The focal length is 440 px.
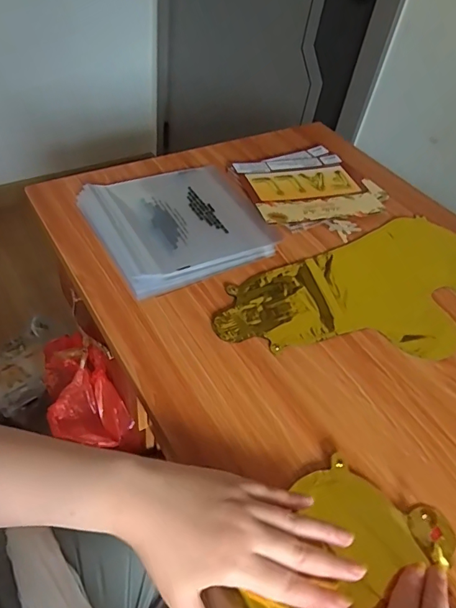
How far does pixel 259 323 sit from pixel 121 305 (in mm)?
154

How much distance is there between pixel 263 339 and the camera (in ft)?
1.57

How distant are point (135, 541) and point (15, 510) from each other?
96 mm

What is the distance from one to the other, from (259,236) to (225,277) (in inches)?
3.50

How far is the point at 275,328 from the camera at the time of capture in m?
0.49

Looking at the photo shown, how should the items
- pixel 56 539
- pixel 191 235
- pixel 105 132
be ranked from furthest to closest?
pixel 105 132, pixel 191 235, pixel 56 539

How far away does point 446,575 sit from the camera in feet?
1.10

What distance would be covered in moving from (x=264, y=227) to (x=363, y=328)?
189 millimetres

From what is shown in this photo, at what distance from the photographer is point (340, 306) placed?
536 mm

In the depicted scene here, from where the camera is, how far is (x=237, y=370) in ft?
1.47

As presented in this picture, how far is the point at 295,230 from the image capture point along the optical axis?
0.61m

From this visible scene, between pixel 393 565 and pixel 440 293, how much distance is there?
343mm

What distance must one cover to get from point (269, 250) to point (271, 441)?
0.860 ft

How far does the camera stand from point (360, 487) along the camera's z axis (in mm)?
378

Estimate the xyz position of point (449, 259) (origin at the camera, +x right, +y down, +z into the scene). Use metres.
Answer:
(0.296, -0.058, 0.609)

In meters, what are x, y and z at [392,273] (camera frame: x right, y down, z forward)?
(0.212, -0.039, 0.584)

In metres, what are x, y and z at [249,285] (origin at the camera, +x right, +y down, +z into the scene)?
(0.025, -0.021, 0.535)

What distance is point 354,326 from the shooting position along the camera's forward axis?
51.7 centimetres

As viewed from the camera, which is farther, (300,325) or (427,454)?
(300,325)

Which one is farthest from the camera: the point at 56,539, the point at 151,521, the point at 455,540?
the point at 56,539

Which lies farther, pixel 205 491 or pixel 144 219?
pixel 144 219

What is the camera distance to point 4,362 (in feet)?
3.81

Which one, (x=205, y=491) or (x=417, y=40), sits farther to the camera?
(x=417, y=40)
